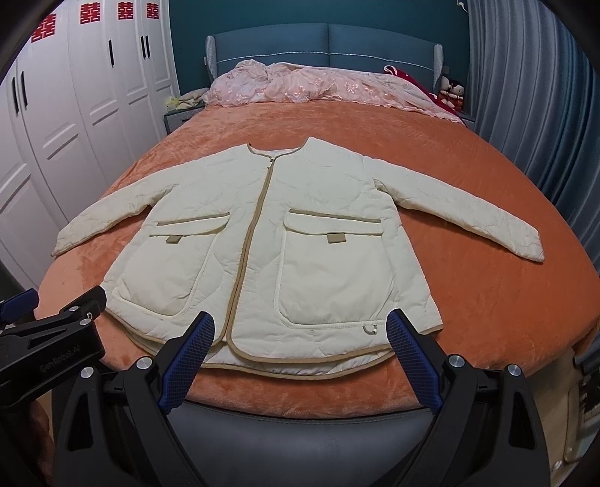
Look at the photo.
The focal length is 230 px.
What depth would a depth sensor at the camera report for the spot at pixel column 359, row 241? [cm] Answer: Roughly 34.5cm.
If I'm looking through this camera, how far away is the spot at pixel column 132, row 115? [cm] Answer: Roughly 113.7cm.
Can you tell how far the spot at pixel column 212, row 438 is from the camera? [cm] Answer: Roughly 20.4cm.
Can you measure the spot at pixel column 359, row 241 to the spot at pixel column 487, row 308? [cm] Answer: Roughly 24.2cm.
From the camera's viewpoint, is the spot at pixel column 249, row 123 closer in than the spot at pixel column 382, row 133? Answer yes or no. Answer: No.
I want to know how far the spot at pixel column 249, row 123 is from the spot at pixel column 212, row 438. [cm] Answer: Roughly 107.1cm.
